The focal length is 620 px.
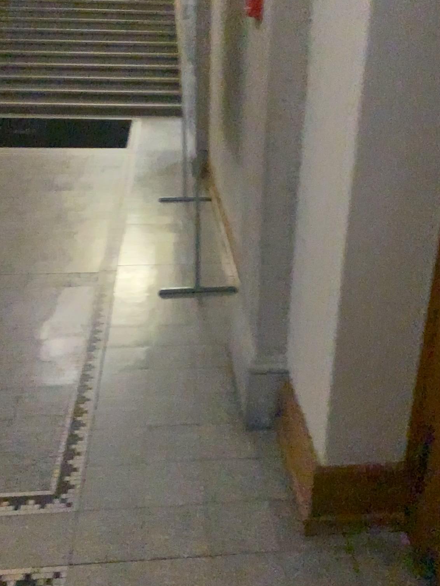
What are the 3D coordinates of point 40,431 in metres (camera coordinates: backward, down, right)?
(-2.28, 0.51, -0.66)

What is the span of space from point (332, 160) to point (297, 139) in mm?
333

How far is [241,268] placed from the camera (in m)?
2.23

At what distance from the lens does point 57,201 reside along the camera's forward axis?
16.1 feet

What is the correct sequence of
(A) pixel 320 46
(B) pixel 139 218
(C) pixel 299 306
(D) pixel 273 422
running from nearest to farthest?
(A) pixel 320 46 < (C) pixel 299 306 < (D) pixel 273 422 < (B) pixel 139 218

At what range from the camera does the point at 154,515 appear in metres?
1.92

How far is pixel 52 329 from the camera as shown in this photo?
9.82 feet

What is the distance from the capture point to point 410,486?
1.82 m

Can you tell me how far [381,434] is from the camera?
180 centimetres

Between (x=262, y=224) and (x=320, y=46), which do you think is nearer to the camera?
(x=320, y=46)

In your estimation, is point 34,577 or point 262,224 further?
point 262,224

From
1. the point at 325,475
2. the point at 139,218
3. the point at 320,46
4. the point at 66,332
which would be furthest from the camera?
the point at 139,218

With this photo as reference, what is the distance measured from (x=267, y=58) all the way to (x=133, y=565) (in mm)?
1521

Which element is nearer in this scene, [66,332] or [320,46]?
[320,46]

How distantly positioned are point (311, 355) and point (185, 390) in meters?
0.79

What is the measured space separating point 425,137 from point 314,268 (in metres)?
0.54

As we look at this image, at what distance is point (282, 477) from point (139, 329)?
119 centimetres

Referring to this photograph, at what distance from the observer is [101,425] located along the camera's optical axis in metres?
2.32

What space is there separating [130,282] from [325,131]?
2.04m

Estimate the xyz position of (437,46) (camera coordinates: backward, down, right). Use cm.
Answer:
(-135, -55, 49)

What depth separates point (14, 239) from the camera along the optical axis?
4115 mm

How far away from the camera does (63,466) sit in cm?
211

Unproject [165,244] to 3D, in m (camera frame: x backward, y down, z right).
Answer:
(-4.06, -0.32, -0.36)
